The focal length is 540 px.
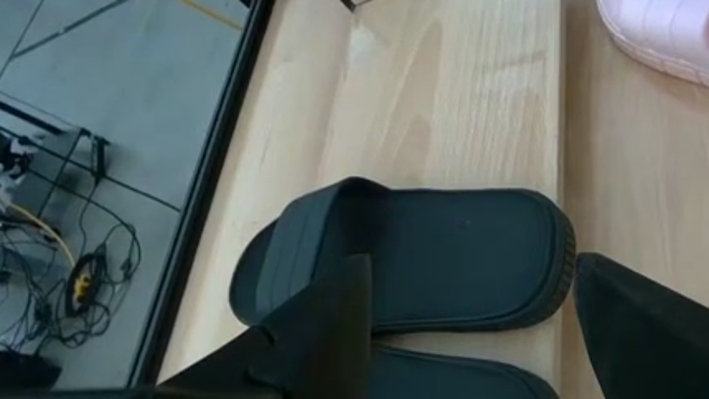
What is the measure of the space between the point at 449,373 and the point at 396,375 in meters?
0.031

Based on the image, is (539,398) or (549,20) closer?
(539,398)

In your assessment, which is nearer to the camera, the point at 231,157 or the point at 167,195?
the point at 231,157

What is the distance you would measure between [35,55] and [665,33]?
4793 millimetres

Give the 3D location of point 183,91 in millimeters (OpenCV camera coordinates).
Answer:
(-791, -510, 2605)

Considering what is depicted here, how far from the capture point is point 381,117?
418 mm

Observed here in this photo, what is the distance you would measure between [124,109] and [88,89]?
59.8 cm

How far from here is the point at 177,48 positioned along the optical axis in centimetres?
285.8

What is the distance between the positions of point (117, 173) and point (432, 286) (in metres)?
2.644

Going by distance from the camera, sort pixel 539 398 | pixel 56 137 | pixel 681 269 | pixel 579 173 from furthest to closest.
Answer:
pixel 56 137 → pixel 579 173 → pixel 681 269 → pixel 539 398

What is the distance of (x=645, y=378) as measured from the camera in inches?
2.92

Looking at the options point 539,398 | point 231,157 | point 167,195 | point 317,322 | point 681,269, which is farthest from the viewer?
point 167,195

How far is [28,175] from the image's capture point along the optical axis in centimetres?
296.1

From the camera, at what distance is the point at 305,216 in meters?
0.325

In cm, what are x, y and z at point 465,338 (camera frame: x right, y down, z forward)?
(6.1, 7.6, 28.9)

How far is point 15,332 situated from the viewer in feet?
8.231

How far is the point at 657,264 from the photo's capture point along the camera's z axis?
290mm

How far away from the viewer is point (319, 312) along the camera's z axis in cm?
7.9

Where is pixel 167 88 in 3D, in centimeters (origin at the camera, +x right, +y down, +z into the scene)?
(-90.6, -54.9, 272.8)

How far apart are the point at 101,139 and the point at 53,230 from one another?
0.504 m

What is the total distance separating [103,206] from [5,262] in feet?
1.543

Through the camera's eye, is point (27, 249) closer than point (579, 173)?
No

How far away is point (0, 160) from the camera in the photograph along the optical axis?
9.358 feet
